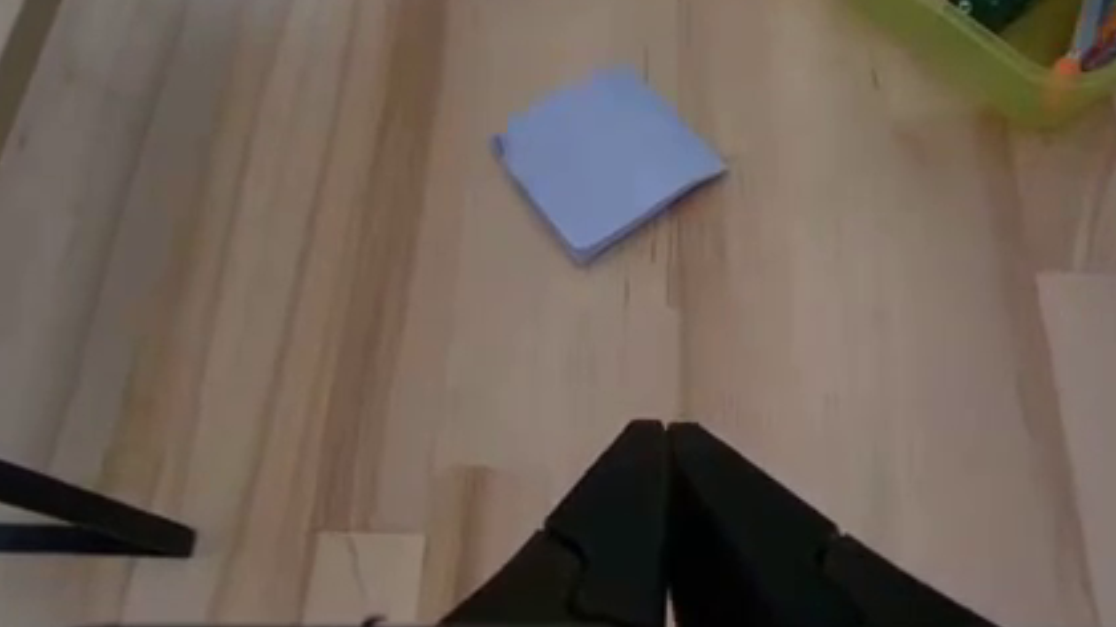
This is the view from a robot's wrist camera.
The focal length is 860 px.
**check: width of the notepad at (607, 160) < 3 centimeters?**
No

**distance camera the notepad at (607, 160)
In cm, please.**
It's 36.3 centimeters away.

